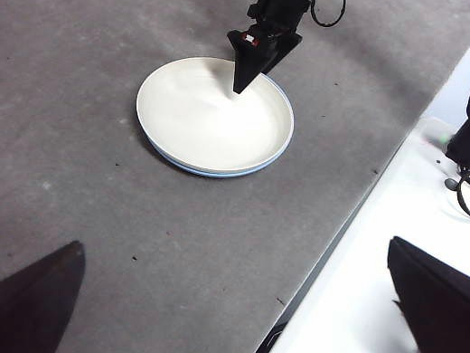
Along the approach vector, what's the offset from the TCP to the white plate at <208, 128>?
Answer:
The white plate at <208, 128>: 40.7 centimeters.
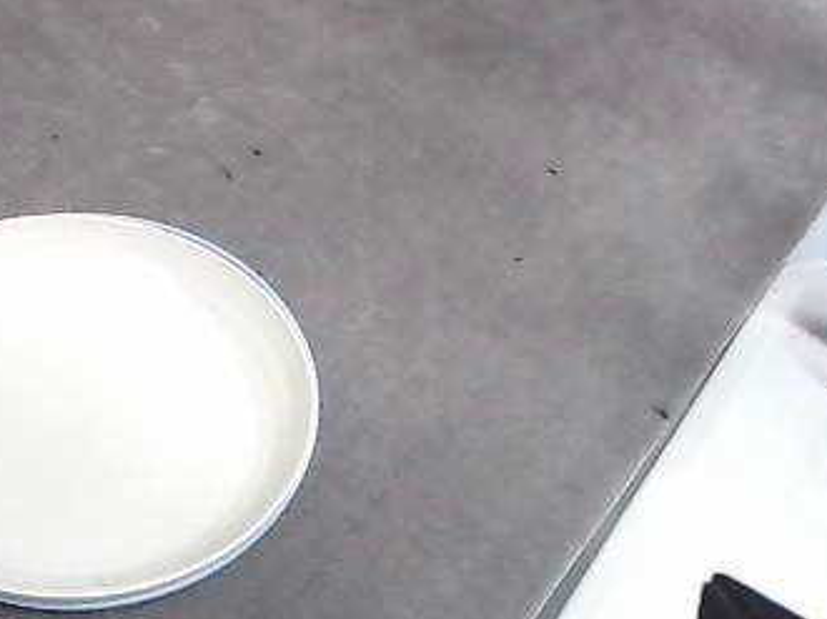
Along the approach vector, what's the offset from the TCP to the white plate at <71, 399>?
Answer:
The white plate at <71, 399>: 35.7 centimeters.
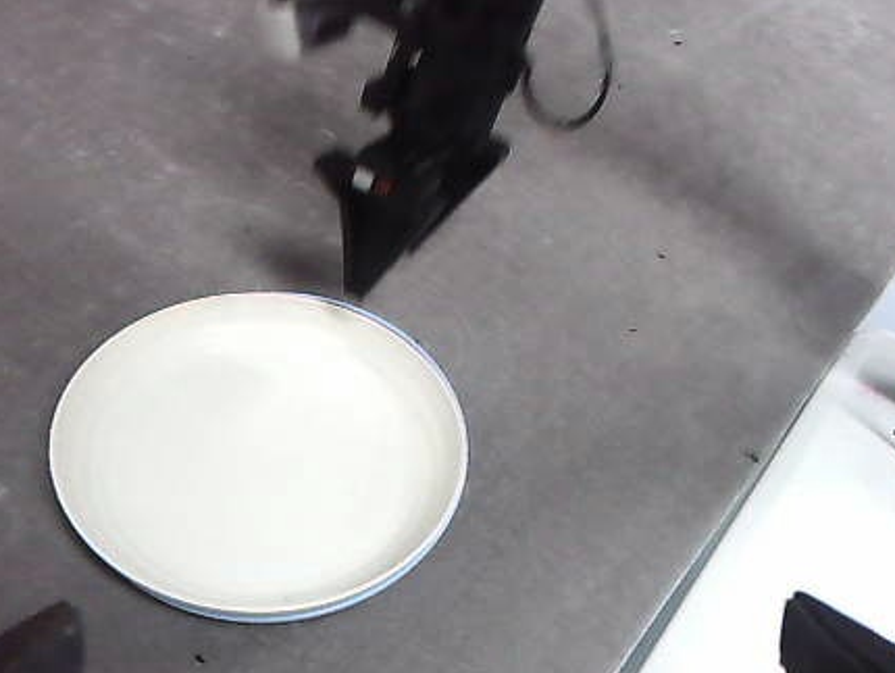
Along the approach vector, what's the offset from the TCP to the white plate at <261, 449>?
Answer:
The white plate at <261, 449>: 35.6 centimeters.
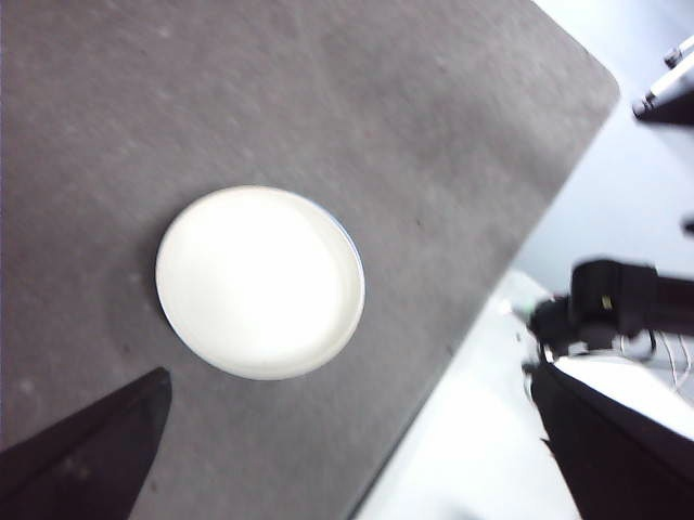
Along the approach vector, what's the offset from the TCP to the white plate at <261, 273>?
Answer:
The white plate at <261, 273>: 36.3 centimeters.
